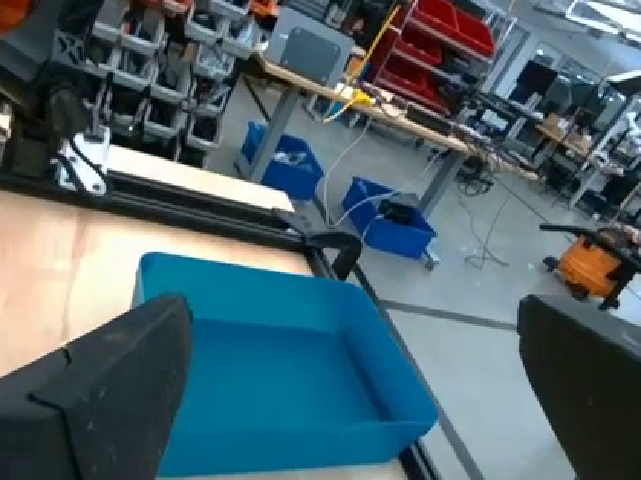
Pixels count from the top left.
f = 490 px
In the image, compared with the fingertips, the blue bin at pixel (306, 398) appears lower.
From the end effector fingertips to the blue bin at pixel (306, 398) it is 38.0cm.
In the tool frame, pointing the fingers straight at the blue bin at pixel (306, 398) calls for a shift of 1.1cm to the left and 26.0cm down.
